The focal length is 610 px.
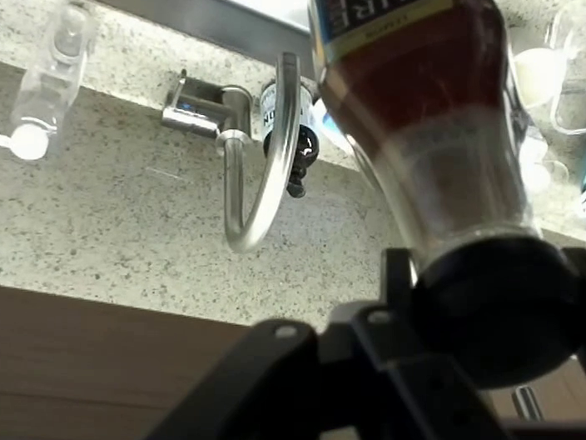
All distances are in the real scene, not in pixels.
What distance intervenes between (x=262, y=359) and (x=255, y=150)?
753 millimetres

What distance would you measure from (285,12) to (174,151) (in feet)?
1.013

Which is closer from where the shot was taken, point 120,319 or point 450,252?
point 450,252

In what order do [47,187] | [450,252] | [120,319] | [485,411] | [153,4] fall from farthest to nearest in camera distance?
[153,4], [47,187], [120,319], [450,252], [485,411]

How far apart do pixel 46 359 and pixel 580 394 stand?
28.2 cm

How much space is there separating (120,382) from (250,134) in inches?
24.24

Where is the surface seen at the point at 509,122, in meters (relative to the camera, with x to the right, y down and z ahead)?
(0.058, -0.026, 0.157)

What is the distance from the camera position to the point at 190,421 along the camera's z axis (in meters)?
0.097

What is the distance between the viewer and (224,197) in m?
0.745

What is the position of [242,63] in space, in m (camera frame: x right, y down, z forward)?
(-0.066, -0.214, 0.859)

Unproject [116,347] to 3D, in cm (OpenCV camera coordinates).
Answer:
(-7.4, 5.4, 27.1)

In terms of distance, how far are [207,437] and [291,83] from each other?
513 millimetres

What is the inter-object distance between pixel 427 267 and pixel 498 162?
3.3cm

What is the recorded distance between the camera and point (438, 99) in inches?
6.08

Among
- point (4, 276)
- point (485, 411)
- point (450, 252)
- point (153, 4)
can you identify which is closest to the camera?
point (485, 411)

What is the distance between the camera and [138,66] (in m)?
0.848

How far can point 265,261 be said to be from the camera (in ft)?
2.518

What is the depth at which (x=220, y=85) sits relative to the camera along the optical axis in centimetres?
87.7

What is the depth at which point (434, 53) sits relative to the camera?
0.513 feet

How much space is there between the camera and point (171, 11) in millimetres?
857

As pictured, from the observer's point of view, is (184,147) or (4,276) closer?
(4,276)

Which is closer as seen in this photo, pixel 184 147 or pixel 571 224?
pixel 184 147

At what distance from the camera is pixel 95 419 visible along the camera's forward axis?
0.246 meters
